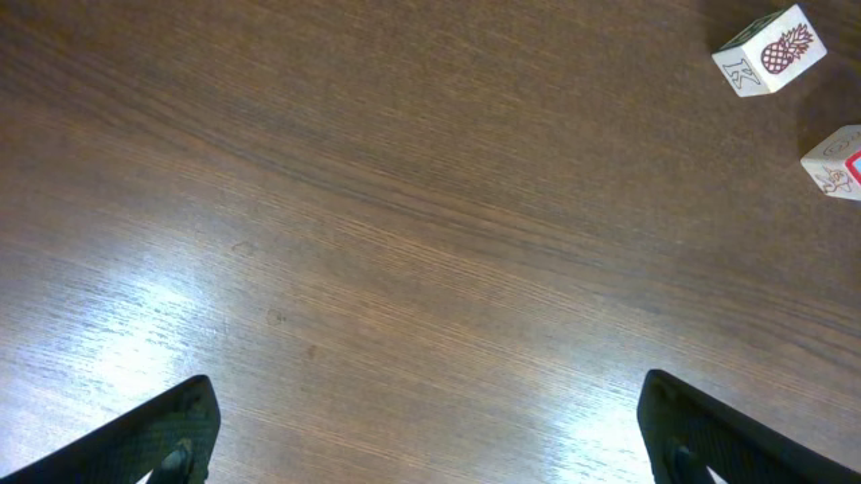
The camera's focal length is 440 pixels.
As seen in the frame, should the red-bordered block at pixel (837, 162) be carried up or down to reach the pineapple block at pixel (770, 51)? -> Up
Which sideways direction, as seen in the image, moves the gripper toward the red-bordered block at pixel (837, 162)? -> Right
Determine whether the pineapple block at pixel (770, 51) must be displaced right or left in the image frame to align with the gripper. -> Left
